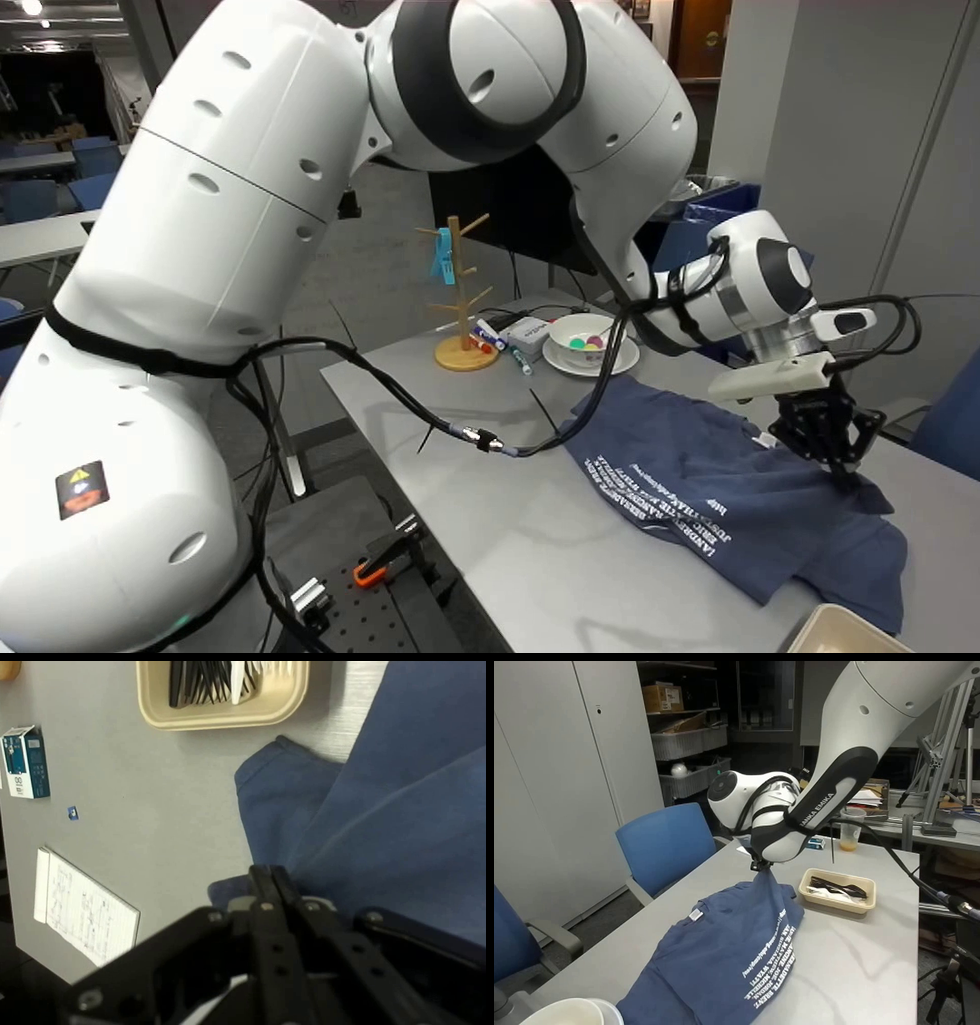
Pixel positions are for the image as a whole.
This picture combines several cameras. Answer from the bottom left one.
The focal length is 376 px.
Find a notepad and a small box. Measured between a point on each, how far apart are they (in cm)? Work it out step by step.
Notepad: at (87, 907), depth ≈ 53.1 cm
Small box: at (26, 764), depth ≈ 50.2 cm
Gap in the image plane ≈ 20.9 cm
Depth gap = 53.1 - 50.2 = 2.9 cm
Total distance = √(gap in the image plane² + depth gap²) = √(20.9² + 2.9²) = 21.1 cm
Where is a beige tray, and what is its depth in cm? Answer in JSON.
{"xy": [220, 722], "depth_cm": 28.4}
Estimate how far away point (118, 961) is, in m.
0.10
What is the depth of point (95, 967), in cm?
56.2
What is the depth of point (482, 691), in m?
0.22
